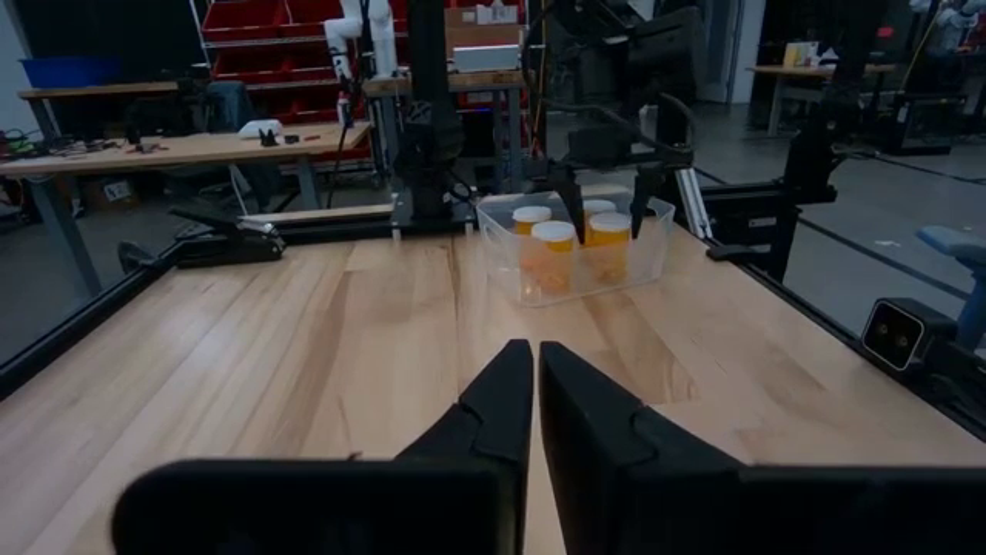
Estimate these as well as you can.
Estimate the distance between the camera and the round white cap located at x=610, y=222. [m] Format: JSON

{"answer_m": 0.532}

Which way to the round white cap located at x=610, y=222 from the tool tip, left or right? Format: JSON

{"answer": "right"}

